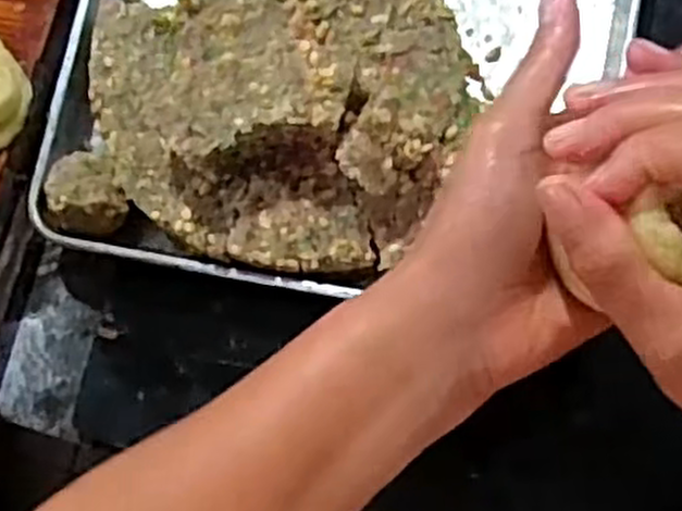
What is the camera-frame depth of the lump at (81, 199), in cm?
62.6
